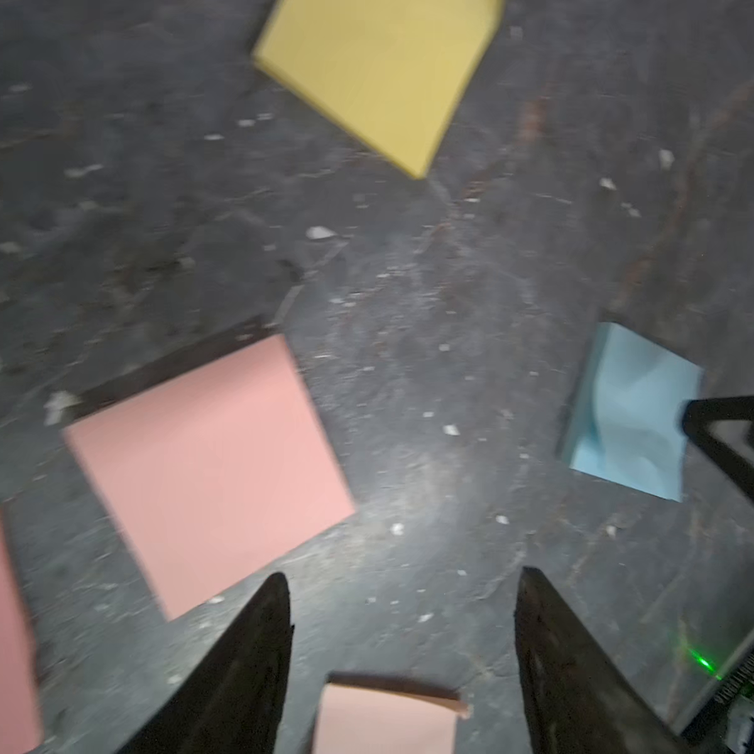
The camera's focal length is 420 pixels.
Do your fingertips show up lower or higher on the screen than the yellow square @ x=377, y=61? Lower.
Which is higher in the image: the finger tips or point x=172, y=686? The finger tips.
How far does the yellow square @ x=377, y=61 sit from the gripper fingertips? Approximately 17.9 cm.
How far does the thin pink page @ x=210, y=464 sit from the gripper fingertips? Approximately 9.5 cm.
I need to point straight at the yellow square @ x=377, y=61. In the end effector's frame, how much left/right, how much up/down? 1.0 cm to the left, then 11.2 cm up.
